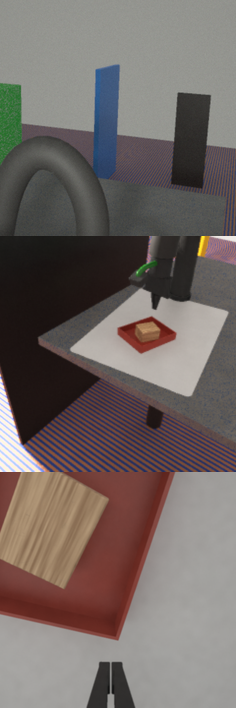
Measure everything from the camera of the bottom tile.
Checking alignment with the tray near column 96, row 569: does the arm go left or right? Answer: Left.
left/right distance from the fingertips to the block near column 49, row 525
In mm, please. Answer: 35 mm left.
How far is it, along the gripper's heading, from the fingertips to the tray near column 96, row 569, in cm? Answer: 4.9 cm.
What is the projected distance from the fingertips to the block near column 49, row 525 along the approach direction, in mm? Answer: 12 mm.
